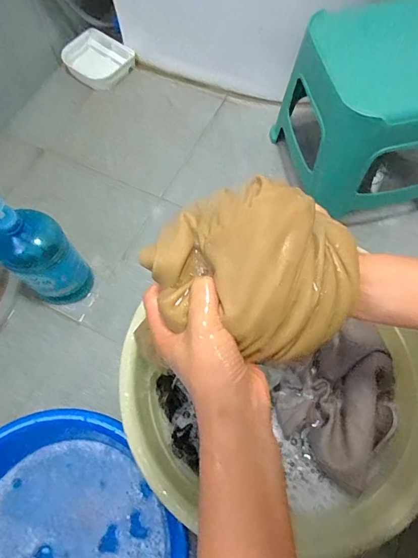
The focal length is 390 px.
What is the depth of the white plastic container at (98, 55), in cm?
93.0
